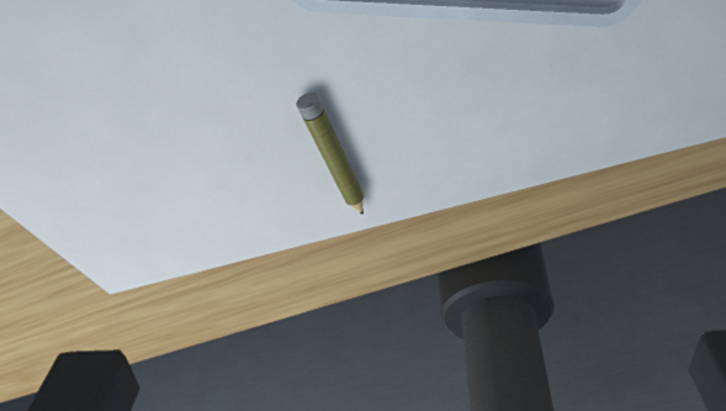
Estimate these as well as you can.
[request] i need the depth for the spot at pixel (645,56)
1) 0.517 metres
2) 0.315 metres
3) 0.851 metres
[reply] 2
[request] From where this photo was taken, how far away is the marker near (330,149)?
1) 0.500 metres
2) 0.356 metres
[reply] 2
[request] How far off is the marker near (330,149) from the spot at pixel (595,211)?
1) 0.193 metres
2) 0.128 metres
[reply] 1
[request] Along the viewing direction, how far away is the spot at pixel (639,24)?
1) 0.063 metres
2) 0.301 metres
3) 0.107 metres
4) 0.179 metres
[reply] 2
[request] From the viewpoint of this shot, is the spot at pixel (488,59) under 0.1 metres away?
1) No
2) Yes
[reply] 1
